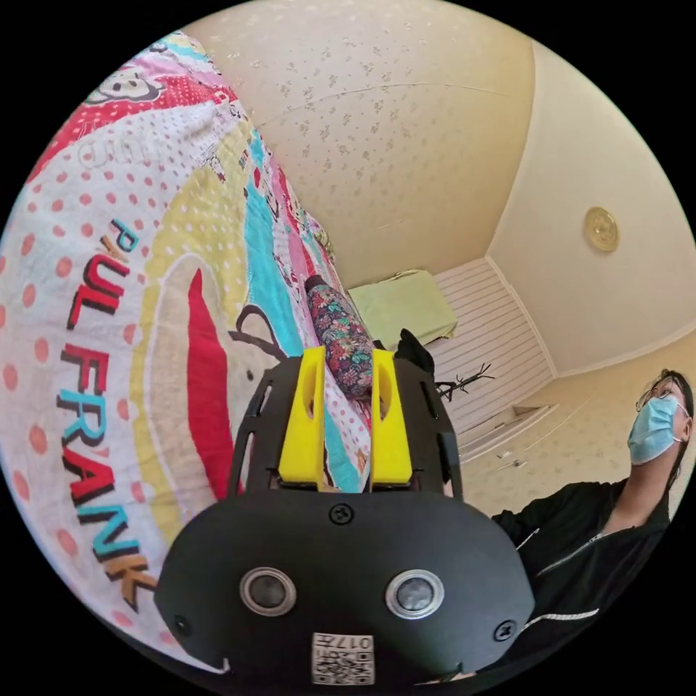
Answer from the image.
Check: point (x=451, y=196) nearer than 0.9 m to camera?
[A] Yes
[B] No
B
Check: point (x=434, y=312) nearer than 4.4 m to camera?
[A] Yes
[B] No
A
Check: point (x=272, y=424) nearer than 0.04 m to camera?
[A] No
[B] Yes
A
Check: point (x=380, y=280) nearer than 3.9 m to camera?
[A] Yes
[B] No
A
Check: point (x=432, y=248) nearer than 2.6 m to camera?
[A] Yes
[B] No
A
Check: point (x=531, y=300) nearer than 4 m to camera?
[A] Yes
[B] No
A
